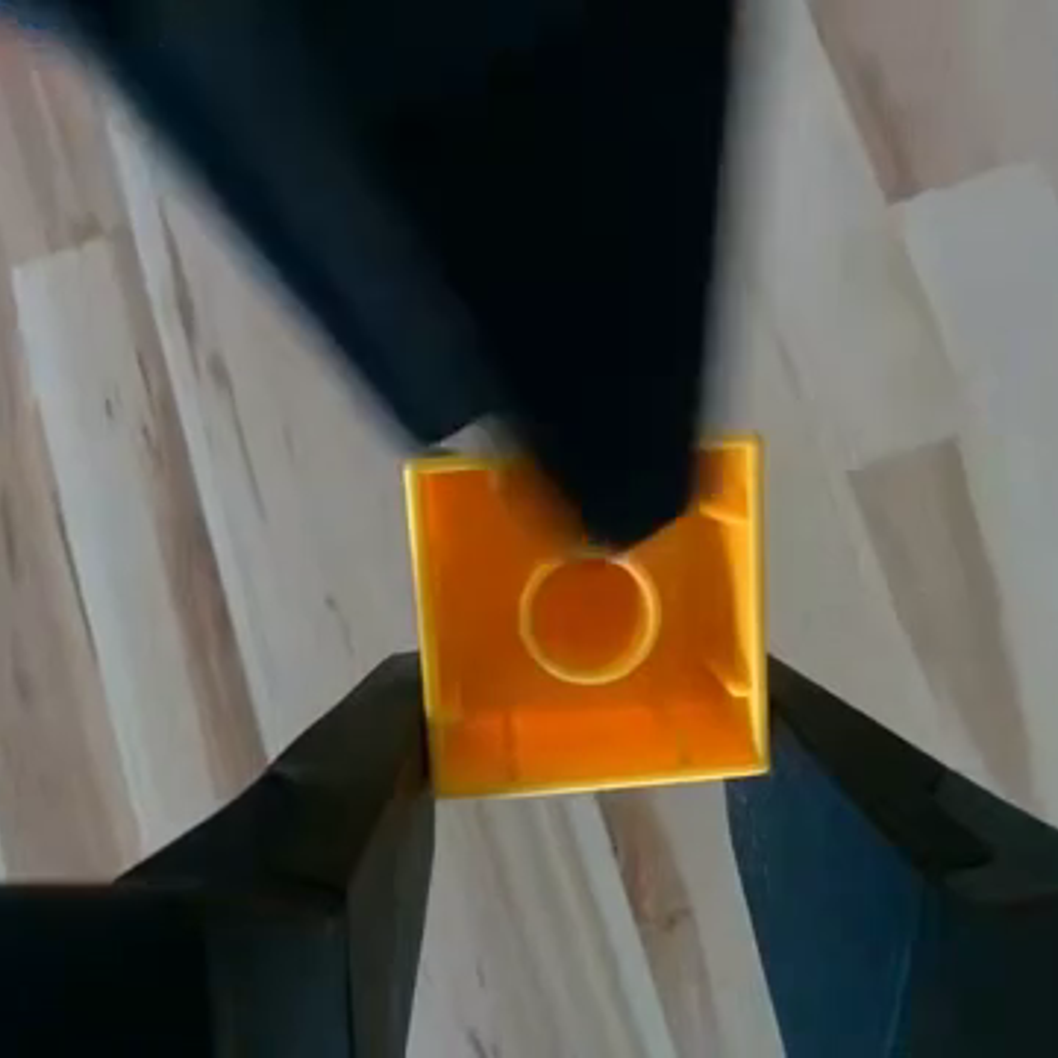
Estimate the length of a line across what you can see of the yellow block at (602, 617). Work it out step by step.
Physical size: about 3.2 cm
Opposite edges: (419, 630), (762, 607)
Apparent size = sqrt((762 - 419)^2 + (630 - 607)^2) = 344 px
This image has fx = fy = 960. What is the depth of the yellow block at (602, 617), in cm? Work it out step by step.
Distance from the camera = focal length * physical size / apparent size = 960 * 3.2 / 344 = 8.9 cm
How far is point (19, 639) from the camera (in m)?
0.294
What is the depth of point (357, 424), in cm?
28.9
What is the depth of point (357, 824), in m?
0.067
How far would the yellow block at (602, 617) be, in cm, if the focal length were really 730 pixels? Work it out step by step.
Distance from the camera = focal length * physical size / apparent size = 730 * 3.2 / 344 = 6.8 cm
